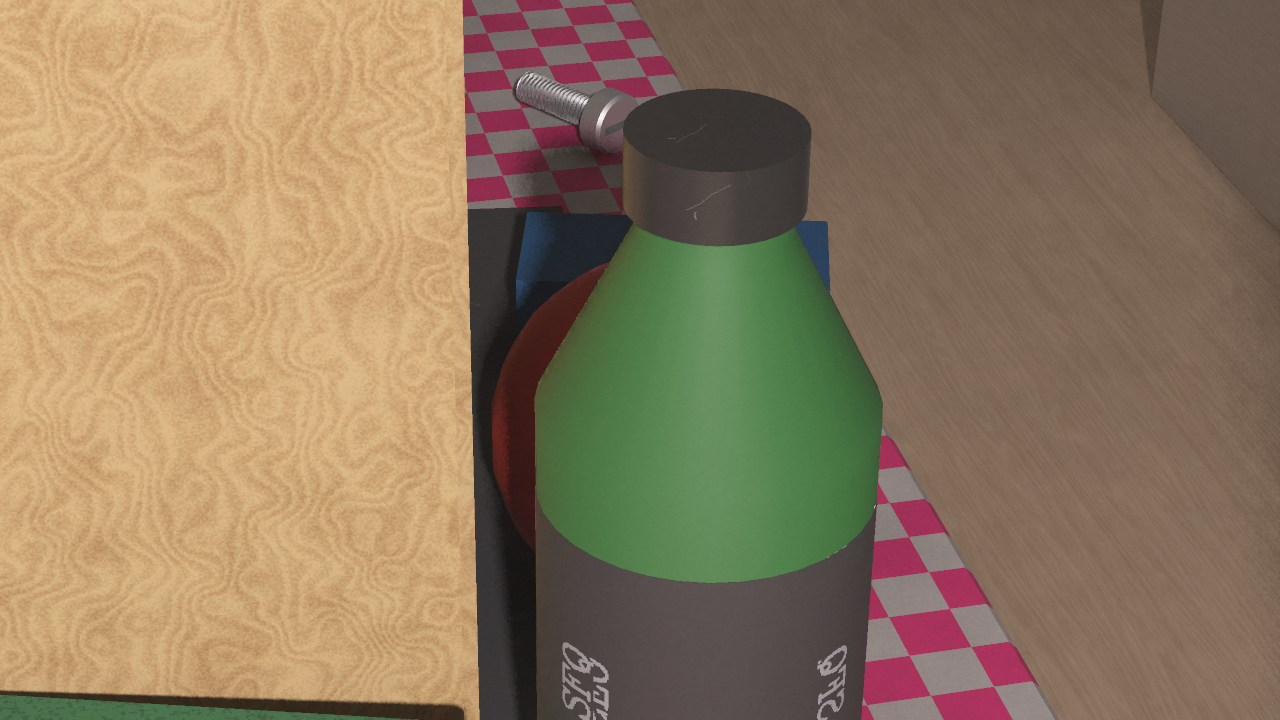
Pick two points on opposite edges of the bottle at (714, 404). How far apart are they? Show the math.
Actual size ≈ 5.8 cm
Opposite edges: (535, 404), (882, 404)
Size in pixels = 882 - 535 = 347 px
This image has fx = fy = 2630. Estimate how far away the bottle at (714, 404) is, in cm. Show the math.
Distance from the camera = focal length · actual size / size in pixels = 2630 · 5.8 / 347 = 44.0 cm
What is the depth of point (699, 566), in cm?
42.6
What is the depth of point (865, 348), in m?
1.897
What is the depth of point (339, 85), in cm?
46.9
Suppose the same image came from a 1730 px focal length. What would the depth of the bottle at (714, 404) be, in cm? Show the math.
Distance from the camera = focal length · actual size / size in pixels = 1730 · 5.8 / 347 = 28.9 cm
